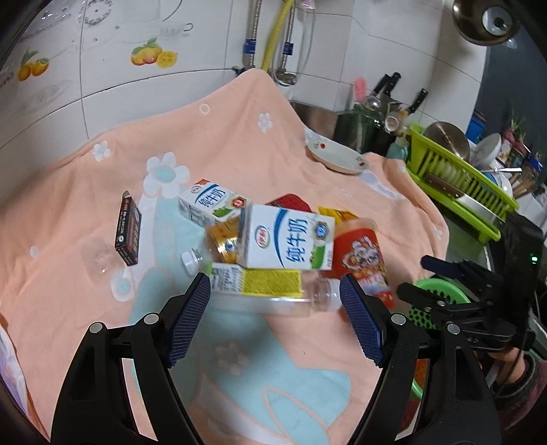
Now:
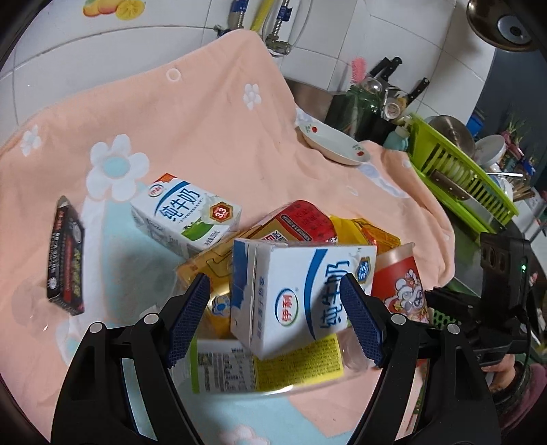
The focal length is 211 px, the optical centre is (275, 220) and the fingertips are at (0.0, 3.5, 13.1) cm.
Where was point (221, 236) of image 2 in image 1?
[236, 215]
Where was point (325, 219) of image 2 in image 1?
[305, 205]
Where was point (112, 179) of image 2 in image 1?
[162, 183]
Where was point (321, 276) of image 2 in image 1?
[286, 226]
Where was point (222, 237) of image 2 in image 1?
[237, 215]
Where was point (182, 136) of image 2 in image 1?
[213, 154]
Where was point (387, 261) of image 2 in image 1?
[346, 228]
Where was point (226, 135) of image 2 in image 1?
[245, 152]
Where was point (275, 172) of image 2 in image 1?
[283, 179]
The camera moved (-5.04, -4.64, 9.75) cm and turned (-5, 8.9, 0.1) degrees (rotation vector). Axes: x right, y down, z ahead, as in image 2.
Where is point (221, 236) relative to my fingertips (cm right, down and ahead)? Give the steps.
Match in image 1: (236, 215)
Lens distortion: small
With the camera's turn undone = (236, 215) rotated by (5, -8.9, -0.1) degrees = (200, 196)
Disparity in y = 196 - 236 = -40 px
Pixels from centre = 196 - 220 = -24 px
Depth = (focal length * move down - pixels from centre * move ahead) / disparity = (211 * (-4.64) - (-24) * 9.75) / (-40) = (-979.04 - (-234)) / (-40) = -745.04 / (-40) = 18.6 cm
Right of the camera = (x - centre x) * depth / focal length = (221 - 275) * 18.6 / 211 = -4.8 cm
Down from the camera = (y - centre y) * depth / focal length = (236 - 220) * 18.6 / 211 = 1.4 cm
Offset = (right, down, depth) - fingertips = (-4.8, 1.4, 18.6) - (0.0, 3.5, 13.1) = (-4.8, -2.1, 5.5) cm
Between the fingers? no
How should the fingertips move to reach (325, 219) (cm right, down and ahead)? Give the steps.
Match in image 1: (305, 205)
Lens distortion: small
With the camera's turn undone = (305, 205) rotated by (5, -8.9, -0.1) degrees = (272, 187)
Disparity in x = 272 - 325 = -53 px
Pixels from centre = 272 - 275 = -3 px
Depth = (focal length * move right - pixels from centre * move ahead) / disparity = (211 * (-5.04) - (-3) * 9.75) / (-53) = (-1063.44 - (-29.25)) / (-53) = -1034.19 / (-53) = 19.5 cm
Right of the camera = (x - centre x) * depth / focal length = (325 - 275) * 19.5 / 211 = 4.6 cm
Down from the camera = (y - centre y) * depth / focal length = (219 - 220) * 19.5 / 211 = -0.1 cm
Offset = (right, down, depth) - fingertips = (4.6, -0.1, 19.5) - (0.0, 3.5, 13.1) = (4.6, -3.6, 6.4) cm
Between the fingers? no
